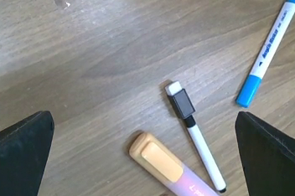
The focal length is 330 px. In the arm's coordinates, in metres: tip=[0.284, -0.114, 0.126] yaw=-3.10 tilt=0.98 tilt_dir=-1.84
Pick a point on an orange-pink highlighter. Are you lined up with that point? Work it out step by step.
Orange-pink highlighter: at (182, 180)
Going straight down, the gripper lands at: (88, 107)
Offset right in the image ≈ 0.074 m
Offset up in the image ≈ -0.060 m
Image right, in the arm's axes = (cos(yaw), sin(yaw)) = (cos(-3.10), sin(-3.10)) = (-0.999, -0.042)
Image up, in the arm's axes = (-sin(yaw), cos(yaw)) = (0.042, -0.999)
Move = offset right * image right + offset up * image up = 0.074 * (-0.999, -0.042) + (-0.060) * (0.042, -0.999) = (-0.076, 0.057) m
New position = tip + move = (0.284, -0.114) + (-0.076, 0.057) = (0.208, -0.057) m
Length of the move = sqrt((-0.076)^2 + 0.057^2) = 0.095 m
Lined up (within 0.02 m)? 0.095 >= 0.02, so no
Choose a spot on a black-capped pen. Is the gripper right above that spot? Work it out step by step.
Black-capped pen: at (195, 135)
Going straight down, the gripper lands at: (88, 107)
Offset right in the image ≈ 0.090 m
Offset up in the image ≈ -0.026 m
Image right, in the arm's axes = (cos(yaw), sin(yaw)) = (cos(-3.10), sin(-3.10)) = (-0.999, -0.042)
Image up, in the arm's axes = (-sin(yaw), cos(yaw)) = (0.042, -0.999)
Move = offset right * image right + offset up * image up = 0.090 * (-0.999, -0.042) + (-0.026) * (0.042, -0.999) = (-0.091, 0.022) m
New position = tip + move = (0.284, -0.114) + (-0.091, 0.022) = (0.193, -0.092) m
Length of the move = sqrt((-0.091)^2 + 0.022^2) = 0.094 m
Lined up (within 0.02 m)? 0.094 >= 0.02, so no
